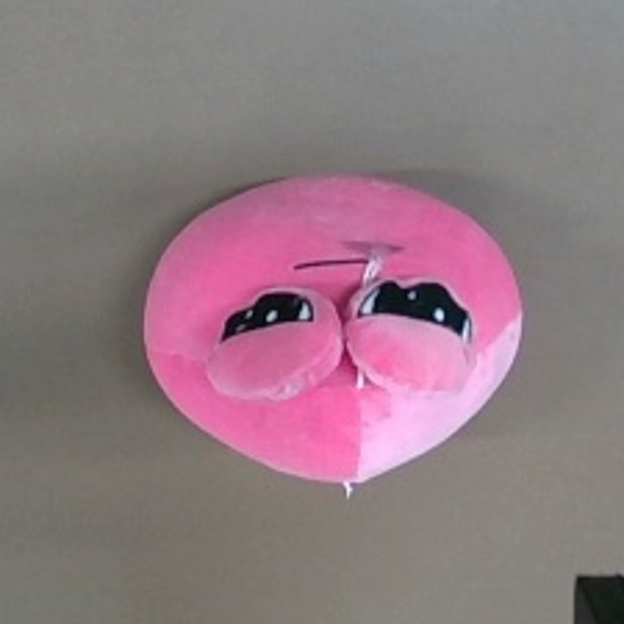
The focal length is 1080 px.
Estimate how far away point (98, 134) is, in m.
0.610
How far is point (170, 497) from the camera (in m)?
0.647
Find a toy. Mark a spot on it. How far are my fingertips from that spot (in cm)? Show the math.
Where the fingertips would meet: at (260, 594), depth ≈ 16.4 cm
Toy: at (331, 325), depth ≈ 43.8 cm
Forward = object depth − fingertip depth = 43.8 − 16.4 = 27.4 cm
Right of the fingertips ≈ 1.1 cm
Down from the fingertips ≈ -1.0 cm
Distance = √(forward² + right² + down²) = √(27.4² + 1.1² + (-1.0)²) = 27.4 cm
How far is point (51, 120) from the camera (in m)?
0.609
